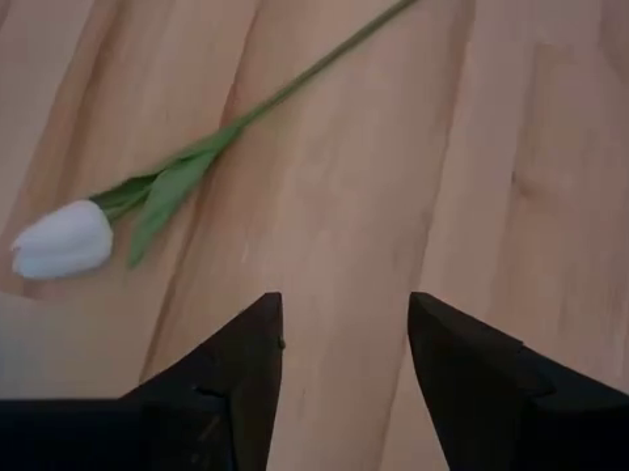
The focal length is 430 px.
Of the surface at 389,216 and the surface at 440,331, the shallower in depth is the surface at 440,331.
Measured in 3D, the distance from the surface at 168,64 to the surface at 333,97 is 4.0 in.
The surface at 581,270 has a depth from the camera of 10.6 in.
Between the surface at 133,309 and the surface at 333,97, the one more in the foreground is the surface at 133,309.
From the lens, the surface at 168,64 is about 9.9 in away.
The image puts the surface at 185,234 at a depth of 9.4 in.
